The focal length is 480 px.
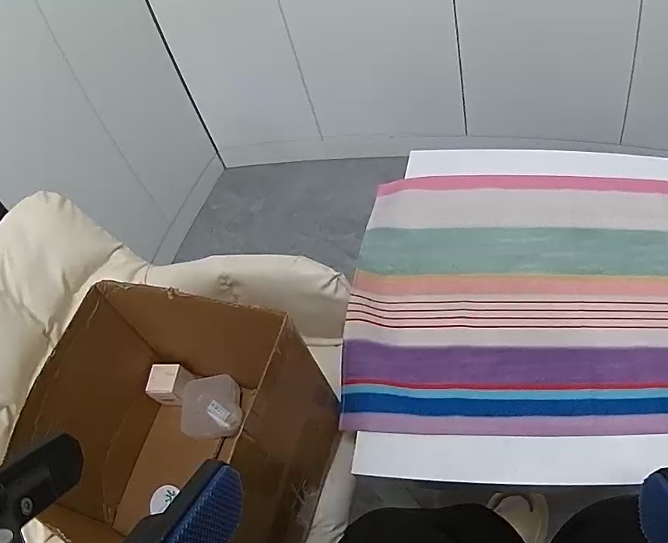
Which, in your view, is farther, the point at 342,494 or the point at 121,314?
the point at 121,314

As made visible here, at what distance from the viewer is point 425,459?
47.6 cm

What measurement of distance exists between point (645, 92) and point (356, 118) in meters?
0.86

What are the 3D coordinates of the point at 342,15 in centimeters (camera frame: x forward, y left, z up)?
(117.6, 0.8, 69.7)

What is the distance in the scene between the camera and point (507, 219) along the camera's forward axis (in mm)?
653

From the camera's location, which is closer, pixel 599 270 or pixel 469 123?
pixel 599 270

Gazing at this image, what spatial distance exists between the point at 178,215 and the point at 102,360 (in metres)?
1.05

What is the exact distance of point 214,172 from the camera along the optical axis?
171.2cm

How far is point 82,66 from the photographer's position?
1.08 metres

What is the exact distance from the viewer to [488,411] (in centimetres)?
48.9

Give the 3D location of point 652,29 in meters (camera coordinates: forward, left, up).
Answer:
(0.903, -0.752, 0.654)

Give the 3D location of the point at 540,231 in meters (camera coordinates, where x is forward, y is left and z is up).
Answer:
(0.623, -0.285, 0.060)

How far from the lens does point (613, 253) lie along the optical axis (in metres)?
0.57

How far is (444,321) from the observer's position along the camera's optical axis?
57.7 centimetres

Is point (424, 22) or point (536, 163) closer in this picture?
point (536, 163)

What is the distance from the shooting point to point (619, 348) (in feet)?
1.59

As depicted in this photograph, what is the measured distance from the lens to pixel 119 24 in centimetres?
117.1

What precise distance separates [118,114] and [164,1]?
0.38 metres

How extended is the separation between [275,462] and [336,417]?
146 mm

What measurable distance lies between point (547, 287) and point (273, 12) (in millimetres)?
1097

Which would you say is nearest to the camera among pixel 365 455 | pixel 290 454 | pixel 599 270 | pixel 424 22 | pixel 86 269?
pixel 290 454

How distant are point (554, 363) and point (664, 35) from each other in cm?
100.3

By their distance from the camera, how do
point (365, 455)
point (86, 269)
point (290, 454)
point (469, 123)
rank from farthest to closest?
point (469, 123) → point (86, 269) → point (365, 455) → point (290, 454)
